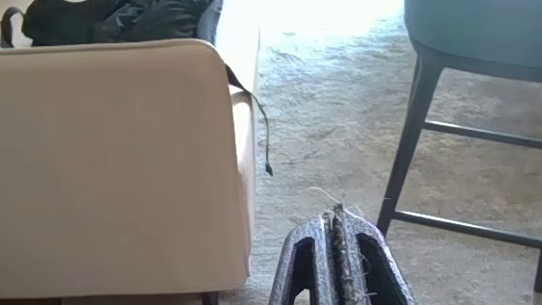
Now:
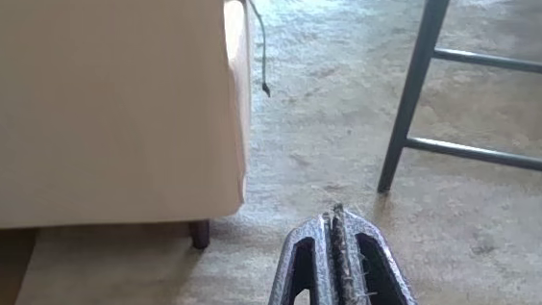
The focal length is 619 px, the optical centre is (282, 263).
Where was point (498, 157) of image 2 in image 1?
[475, 229]
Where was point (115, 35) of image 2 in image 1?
[142, 154]
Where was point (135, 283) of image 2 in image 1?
out of view
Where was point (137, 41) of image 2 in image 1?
[161, 159]
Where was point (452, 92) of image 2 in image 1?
[438, 156]
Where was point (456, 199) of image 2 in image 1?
[440, 263]
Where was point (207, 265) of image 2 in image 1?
out of view
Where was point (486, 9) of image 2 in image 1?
hidden
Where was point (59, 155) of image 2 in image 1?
[89, 242]
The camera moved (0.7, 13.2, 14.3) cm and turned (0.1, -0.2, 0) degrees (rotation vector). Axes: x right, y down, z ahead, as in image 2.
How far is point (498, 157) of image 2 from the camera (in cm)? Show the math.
Match in image 1: (475, 229)
Lens distortion: small
Corrected for the turn = (475, 229) rotated by (-0.1, 0.2, 0) degrees = (477, 230)
Parallax in y = 230 - 157 = 73 px
Pixels from centre = 230 - 263 = -33 px
Depth = (focal length * move down - pixels from centre * move ahead) / parallax = (619 * 13.2 - (-33) * 14.3) / 73 = (8170.8 - (-471.9)) / 73 = 8642.7 / 73 = 118.4 cm
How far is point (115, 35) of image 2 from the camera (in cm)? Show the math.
Match in image 1: (142, 154)
Lens distortion: small
Corrected for the turn = (142, 154) rotated by (-0.1, 0.2, 0) degrees = (144, 155)
Parallax in y = 155 - 35 = 120 px
Pixels from centre = 155 - 263 = -108 px
Depth = (focal length * move down - pixels from centre * move ahead) / parallax = (619 * 13.2 - (-108) * 14.3) / 120 = (8170.8 - (-1544.4)) / 120 = 9715.2 / 120 = 81.0 cm
